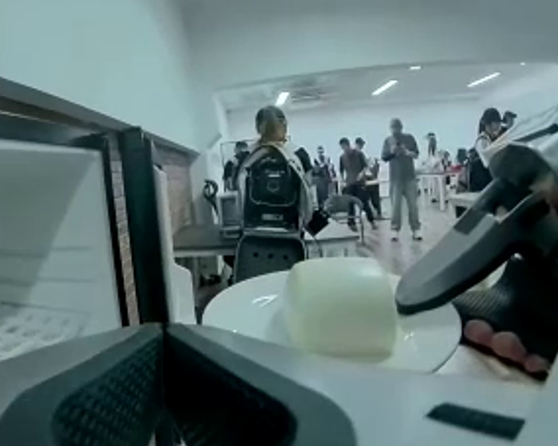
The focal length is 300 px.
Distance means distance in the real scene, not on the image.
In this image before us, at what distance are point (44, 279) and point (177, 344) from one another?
0.311 m

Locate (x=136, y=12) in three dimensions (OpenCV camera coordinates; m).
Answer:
(-0.644, -1.078, 1.159)

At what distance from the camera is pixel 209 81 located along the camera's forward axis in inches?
107.46

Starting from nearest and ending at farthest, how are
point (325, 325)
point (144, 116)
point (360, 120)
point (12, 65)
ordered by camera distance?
point (325, 325), point (12, 65), point (144, 116), point (360, 120)

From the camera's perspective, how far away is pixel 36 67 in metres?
0.462

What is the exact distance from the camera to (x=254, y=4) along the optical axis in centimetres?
262.2

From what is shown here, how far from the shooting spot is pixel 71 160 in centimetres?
24.1

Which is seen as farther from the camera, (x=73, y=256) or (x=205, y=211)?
(x=205, y=211)

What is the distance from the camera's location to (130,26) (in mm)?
1087

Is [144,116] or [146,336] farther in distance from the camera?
[144,116]

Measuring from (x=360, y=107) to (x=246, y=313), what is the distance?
488.5 cm

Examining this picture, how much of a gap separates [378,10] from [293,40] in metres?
0.991

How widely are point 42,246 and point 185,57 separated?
105.41 inches

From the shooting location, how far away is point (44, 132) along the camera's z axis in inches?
7.10

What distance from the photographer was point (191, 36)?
8.461 feet

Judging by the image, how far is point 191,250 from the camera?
174.7 cm

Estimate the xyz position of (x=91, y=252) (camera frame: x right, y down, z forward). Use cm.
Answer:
(-20.4, 3.8, 28.6)

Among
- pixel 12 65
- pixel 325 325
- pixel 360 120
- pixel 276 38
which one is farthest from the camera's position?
pixel 360 120

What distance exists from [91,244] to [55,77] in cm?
58.3

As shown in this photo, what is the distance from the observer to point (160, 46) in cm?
157.2

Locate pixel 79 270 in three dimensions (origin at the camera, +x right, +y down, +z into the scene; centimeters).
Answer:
(-22.2, 6.1, 28.7)

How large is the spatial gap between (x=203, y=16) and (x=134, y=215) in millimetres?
3113
